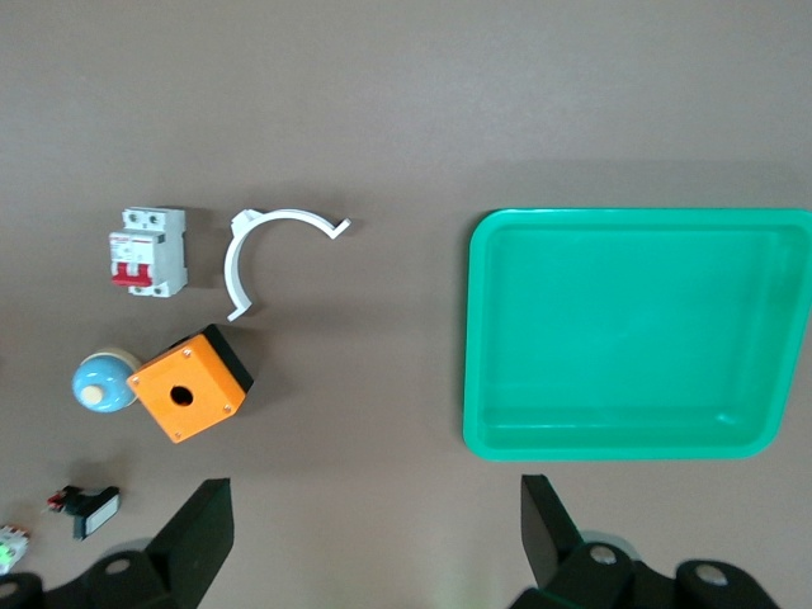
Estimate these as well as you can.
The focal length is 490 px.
* **the circuit breaker at pixel <147, 267> above/below tool axis (wrist cam):** up by 6.4 cm
* **the green tray at pixel <636, 333> distance (gripper tips):** 41.9 cm
* **the circuit breaker at pixel <147, 267> horizontal side vs hand:** left
